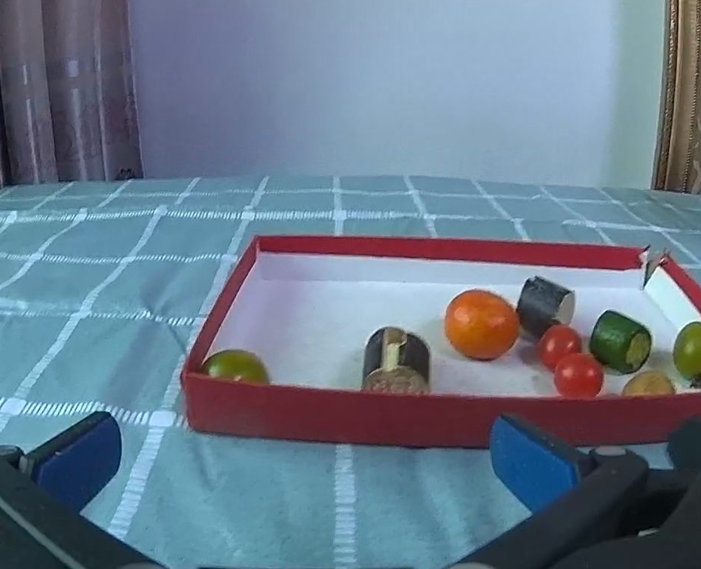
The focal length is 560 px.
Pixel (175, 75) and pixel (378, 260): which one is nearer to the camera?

I'd say pixel (378, 260).

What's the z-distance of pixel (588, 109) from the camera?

1073 millimeters.

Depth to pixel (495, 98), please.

About 1116 millimeters.

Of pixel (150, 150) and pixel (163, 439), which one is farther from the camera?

The more distant is pixel (150, 150).

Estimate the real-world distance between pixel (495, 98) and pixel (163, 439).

Approximately 1060 millimeters.

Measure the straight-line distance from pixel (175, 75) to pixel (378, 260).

Roughly 1062 millimeters.

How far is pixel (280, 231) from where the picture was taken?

It's about 508 millimeters away.

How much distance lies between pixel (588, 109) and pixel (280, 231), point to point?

It's about 863 millimeters.

